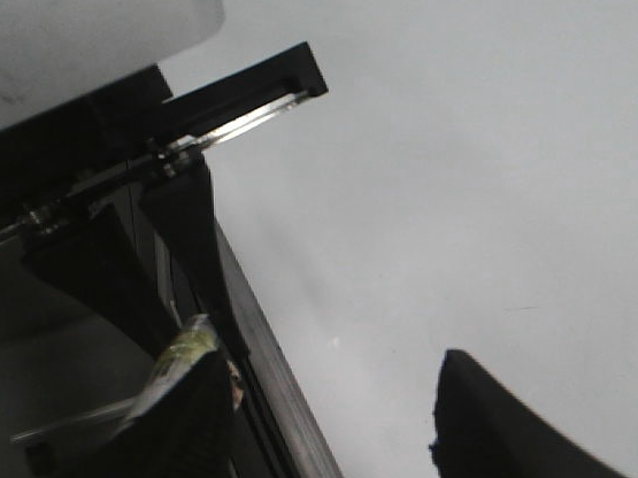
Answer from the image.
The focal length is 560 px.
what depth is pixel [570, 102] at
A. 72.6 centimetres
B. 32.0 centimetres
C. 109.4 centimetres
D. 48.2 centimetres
B
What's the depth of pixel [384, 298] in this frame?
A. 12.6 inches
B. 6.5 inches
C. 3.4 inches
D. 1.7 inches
A
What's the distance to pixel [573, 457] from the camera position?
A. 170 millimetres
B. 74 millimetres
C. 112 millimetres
B
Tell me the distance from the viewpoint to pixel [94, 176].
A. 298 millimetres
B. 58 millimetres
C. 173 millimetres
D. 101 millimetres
C
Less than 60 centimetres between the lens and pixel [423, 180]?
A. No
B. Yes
B
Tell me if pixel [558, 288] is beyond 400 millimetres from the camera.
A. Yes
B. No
B
